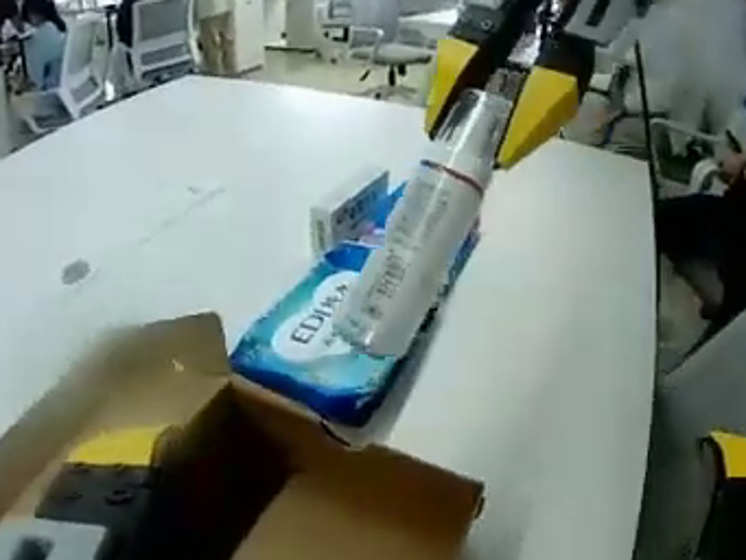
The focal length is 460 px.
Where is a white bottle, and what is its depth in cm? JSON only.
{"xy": [399, 287], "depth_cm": 18.2}
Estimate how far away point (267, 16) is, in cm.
415.3
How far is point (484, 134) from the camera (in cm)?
19.2
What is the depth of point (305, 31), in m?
4.226
